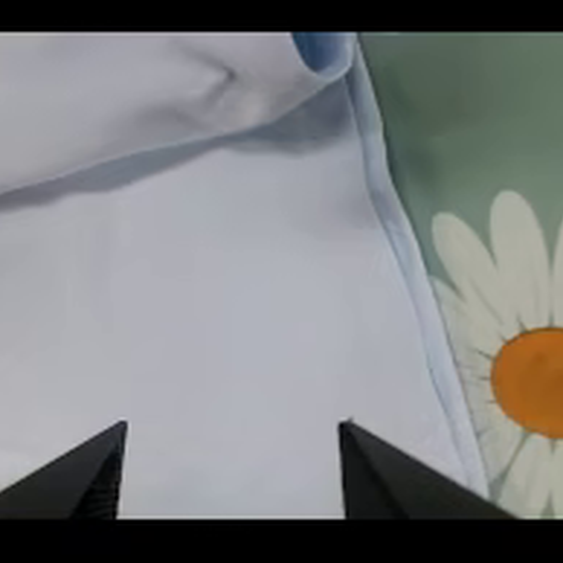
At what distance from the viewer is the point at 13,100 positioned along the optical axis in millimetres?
267

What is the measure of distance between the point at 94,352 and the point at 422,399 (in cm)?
14.9

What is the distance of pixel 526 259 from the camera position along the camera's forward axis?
19.8 cm

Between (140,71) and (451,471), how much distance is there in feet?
0.581

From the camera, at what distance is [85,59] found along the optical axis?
242 millimetres

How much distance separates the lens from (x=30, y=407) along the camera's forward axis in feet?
1.087

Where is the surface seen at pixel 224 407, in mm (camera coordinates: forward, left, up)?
(276, 24, -53)

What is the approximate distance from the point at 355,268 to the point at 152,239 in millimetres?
85

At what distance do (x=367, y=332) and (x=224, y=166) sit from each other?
76 mm

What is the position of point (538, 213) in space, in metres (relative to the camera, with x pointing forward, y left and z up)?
(0.192, -0.071, 0.019)

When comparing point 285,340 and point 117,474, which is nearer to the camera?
point 117,474

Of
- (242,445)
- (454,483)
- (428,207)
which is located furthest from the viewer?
(242,445)

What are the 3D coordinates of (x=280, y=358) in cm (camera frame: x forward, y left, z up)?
(25.4, 0.1, -2.9)

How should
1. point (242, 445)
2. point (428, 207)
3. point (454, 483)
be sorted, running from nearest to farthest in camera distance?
point (454, 483)
point (428, 207)
point (242, 445)

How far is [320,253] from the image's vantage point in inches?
9.01

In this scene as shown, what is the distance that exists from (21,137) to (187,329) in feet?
0.349

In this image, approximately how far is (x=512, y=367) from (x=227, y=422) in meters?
0.121

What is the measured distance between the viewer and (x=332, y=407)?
0.252 metres

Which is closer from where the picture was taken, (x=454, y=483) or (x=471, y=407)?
(x=454, y=483)

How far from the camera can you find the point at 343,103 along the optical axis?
20.5cm

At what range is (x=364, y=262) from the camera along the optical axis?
0.729 ft

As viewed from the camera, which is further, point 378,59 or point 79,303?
point 79,303

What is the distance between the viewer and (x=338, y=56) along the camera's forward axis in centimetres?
19.9
